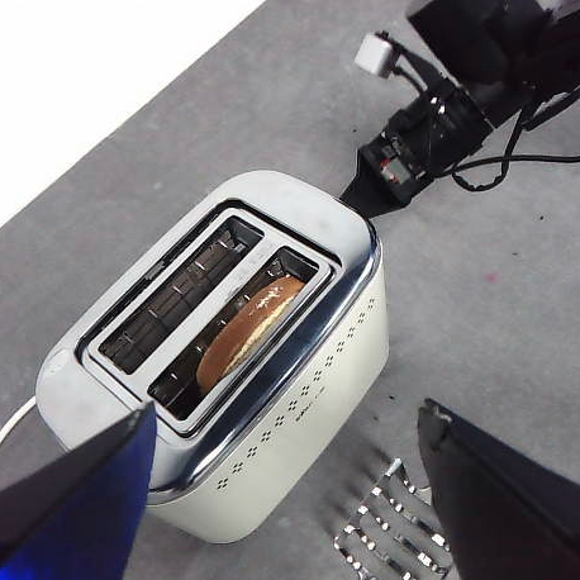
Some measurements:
how should the end effector move to reach the toaster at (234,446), relative to itself
A) 3 cm to the right, 13 cm down, 18 cm forward
B) 3 cm to the left, 13 cm up, 18 cm forward
C) 3 cm to the right, 13 cm up, 18 cm forward
D) 3 cm to the left, 13 cm down, 18 cm forward
Answer: D
